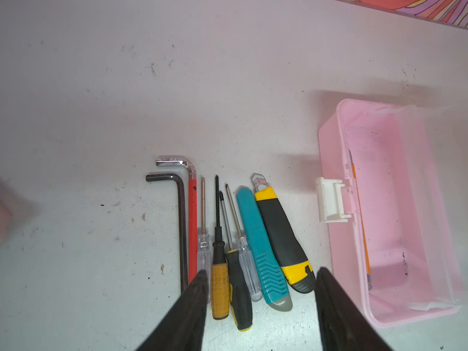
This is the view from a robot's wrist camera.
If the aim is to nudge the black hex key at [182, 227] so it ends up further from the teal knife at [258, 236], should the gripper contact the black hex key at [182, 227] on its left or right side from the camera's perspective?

right

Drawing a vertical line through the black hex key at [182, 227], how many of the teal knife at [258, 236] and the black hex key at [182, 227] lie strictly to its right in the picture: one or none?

one

